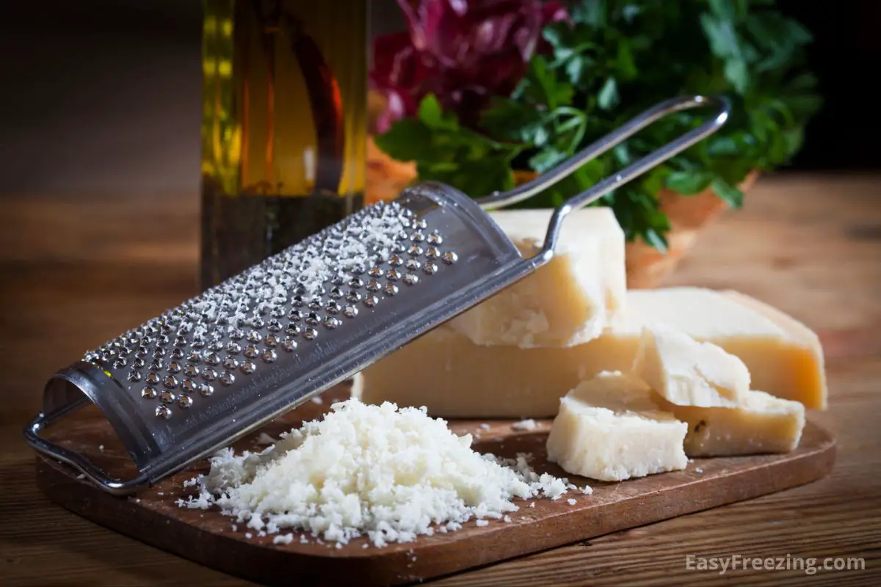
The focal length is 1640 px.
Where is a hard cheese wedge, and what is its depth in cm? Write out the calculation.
Location: (561, 369)
Opposite edges: (357, 383), (815, 337)
Size in the image = sqrt((815 - 357)^2 + (383 - 337)^2) = 460 px
Real size ≈ 14.2 cm
Depth = focal length * real size / size in the image = 1640 * 14.2 / 460 = 50.6 cm
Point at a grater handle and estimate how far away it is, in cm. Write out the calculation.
Location: (611, 144)
Opposite edges: (484, 208), (730, 103)
Size in the image = sqrt((730 - 484)^2 + (208 - 103)^2) = 267 px
Real size ≈ 8.4 cm
Depth = focal length * real size / size in the image = 1640 * 8.4 / 267 = 51.6 cm
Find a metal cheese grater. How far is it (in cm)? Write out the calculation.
Location: (310, 318)
Opposite edges: (40, 450), (727, 106)
Size in the image = sqrt((727 - 40)^2 + (450 - 106)^2) = 768 px
Real size ≈ 21.4 cm
Depth = focal length * real size / size in the image = 1640 * 21.4 / 768 = 45.7 cm
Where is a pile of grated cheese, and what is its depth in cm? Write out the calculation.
Location: (368, 480)
Opposite edges: (189, 483), (586, 490)
Size in the image = sqrt((586 - 189)^2 + (490 - 483)^2) = 397 px
Real size ≈ 10.2 cm
Depth = focal length * real size / size in the image = 1640 * 10.2 / 397 = 42.1 cm
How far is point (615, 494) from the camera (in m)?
0.44
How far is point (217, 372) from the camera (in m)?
0.44
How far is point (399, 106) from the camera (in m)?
0.64
